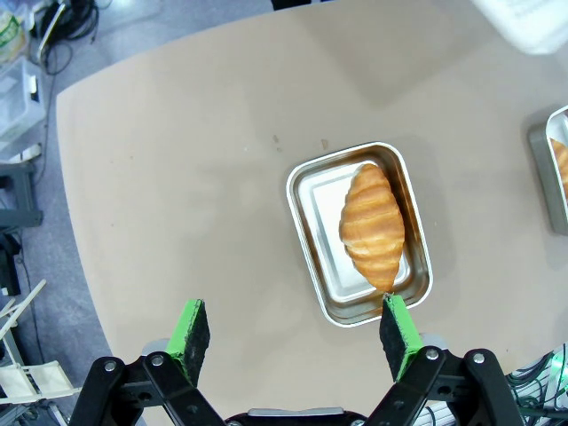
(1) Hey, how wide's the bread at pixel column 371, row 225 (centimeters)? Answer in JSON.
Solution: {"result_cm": 7.0}
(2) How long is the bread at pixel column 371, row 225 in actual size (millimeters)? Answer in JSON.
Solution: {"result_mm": 135}
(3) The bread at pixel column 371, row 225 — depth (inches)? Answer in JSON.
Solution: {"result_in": 13.0}
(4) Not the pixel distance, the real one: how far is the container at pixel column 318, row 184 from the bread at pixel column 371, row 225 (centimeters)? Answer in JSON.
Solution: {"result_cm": 8.0}
